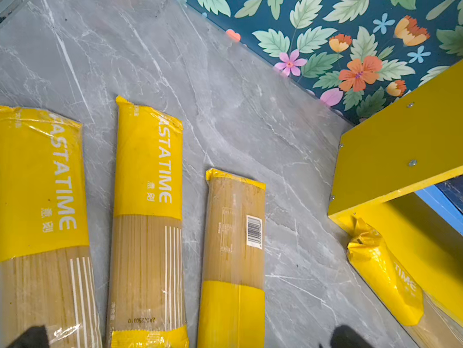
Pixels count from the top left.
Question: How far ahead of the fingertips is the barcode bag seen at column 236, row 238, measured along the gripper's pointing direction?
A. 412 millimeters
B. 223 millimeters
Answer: B

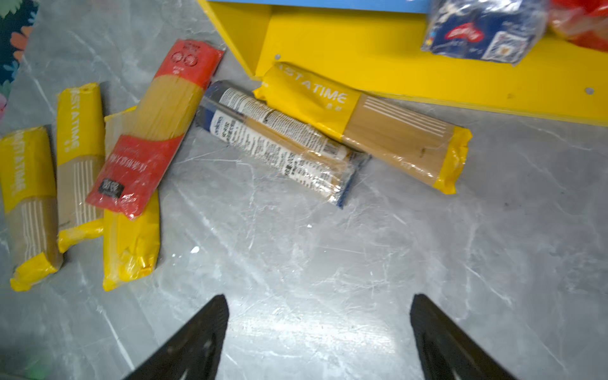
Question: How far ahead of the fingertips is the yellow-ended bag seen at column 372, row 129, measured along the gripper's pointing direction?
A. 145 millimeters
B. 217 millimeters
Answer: B

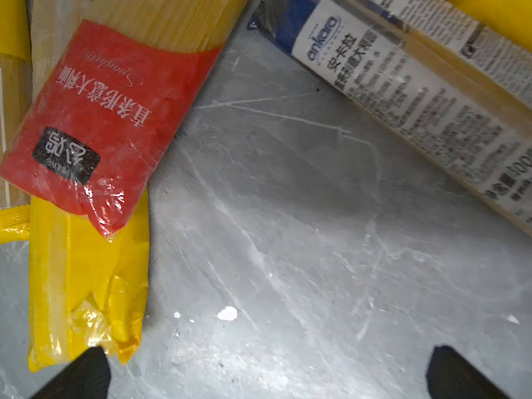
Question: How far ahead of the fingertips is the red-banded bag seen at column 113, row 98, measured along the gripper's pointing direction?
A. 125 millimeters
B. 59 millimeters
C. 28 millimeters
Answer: A

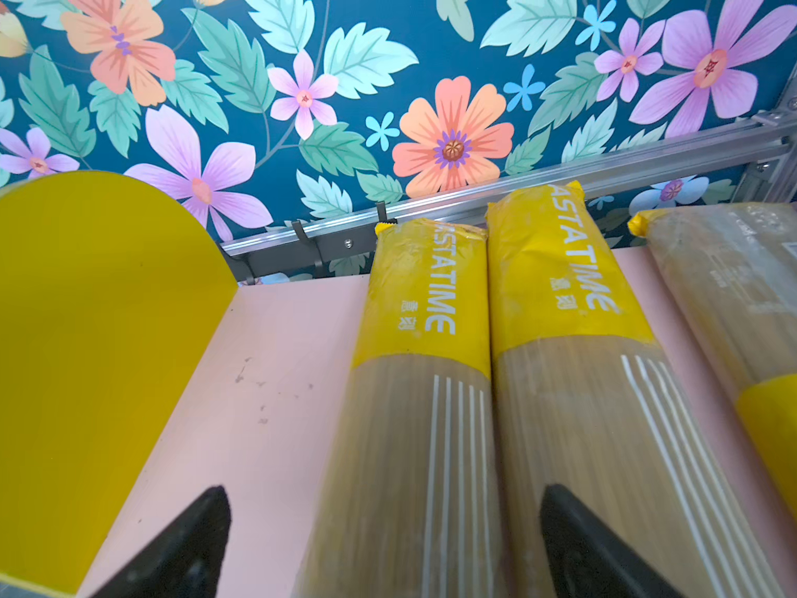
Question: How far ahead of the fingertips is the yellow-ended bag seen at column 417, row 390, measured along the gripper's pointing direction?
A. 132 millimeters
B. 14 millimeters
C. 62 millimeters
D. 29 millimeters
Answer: C

